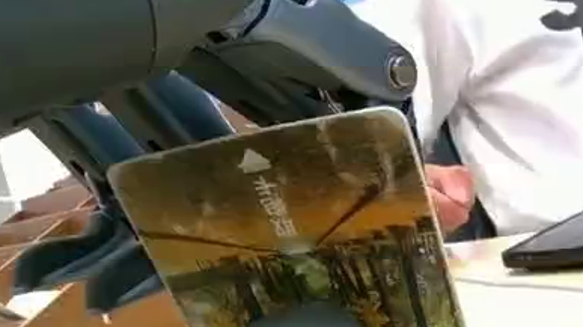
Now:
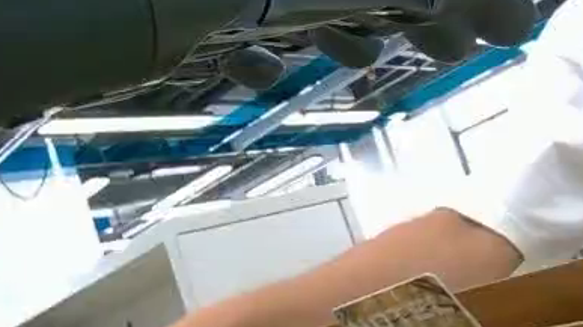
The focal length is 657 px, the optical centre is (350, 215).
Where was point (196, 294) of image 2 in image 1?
out of view
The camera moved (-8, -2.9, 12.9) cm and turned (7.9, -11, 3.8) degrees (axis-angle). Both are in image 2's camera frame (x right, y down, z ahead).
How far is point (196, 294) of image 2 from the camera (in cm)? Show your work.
Same point in image 1: out of view, so can't triangulate
Depth by eye ≈ 49.0 cm
